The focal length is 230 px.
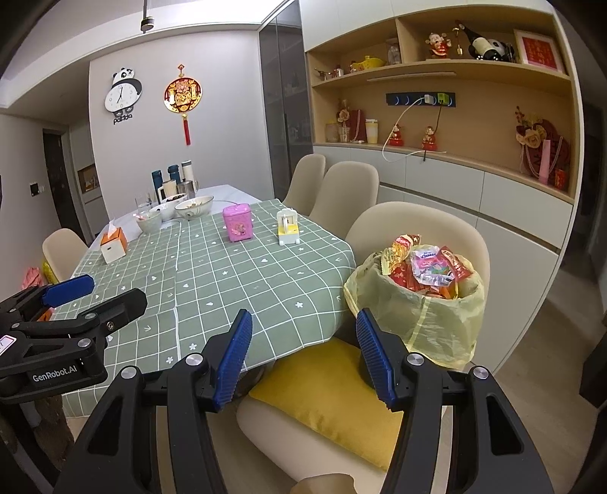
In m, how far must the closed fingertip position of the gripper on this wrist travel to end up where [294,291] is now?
0.314

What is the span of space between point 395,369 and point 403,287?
11.09 inches

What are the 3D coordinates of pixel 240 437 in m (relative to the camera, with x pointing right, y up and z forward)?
(-0.281, -0.803, 0.782)

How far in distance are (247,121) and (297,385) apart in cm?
236.1

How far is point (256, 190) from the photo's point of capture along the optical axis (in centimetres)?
244.2

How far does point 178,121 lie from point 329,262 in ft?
7.025

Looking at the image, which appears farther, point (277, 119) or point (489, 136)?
point (277, 119)

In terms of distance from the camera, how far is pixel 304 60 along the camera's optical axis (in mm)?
1305

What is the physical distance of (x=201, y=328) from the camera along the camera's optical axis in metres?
0.371

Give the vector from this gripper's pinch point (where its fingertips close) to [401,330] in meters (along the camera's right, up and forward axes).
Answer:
(0.152, -0.080, 0.203)

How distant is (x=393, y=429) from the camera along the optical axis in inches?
14.60

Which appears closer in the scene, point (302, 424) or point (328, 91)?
point (302, 424)

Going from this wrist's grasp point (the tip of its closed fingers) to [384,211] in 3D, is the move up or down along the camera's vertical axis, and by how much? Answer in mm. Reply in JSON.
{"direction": "up", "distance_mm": 144}

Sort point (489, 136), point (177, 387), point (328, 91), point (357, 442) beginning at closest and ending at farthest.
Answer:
point (177, 387), point (357, 442), point (489, 136), point (328, 91)

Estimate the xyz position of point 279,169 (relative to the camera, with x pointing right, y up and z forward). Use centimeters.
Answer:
(-25.0, 86.4, 224.8)

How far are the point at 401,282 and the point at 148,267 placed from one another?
64.2 cm

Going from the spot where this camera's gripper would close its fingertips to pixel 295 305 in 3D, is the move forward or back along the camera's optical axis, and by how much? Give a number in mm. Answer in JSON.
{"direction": "forward", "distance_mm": 276}

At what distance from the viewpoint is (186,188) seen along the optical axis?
1201 mm

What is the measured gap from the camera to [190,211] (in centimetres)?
83.9

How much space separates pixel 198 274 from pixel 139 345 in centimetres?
23.9

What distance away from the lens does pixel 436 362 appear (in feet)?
0.999

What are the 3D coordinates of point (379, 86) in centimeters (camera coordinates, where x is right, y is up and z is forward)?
(50.6, 112.3, 120.4)

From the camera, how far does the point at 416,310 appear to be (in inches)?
12.27

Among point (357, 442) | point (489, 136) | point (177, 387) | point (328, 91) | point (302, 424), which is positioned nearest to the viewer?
point (177, 387)

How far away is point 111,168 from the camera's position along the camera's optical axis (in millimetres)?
1541

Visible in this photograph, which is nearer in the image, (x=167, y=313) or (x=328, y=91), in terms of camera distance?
(x=167, y=313)

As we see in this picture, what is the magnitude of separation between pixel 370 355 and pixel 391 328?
0.279 m
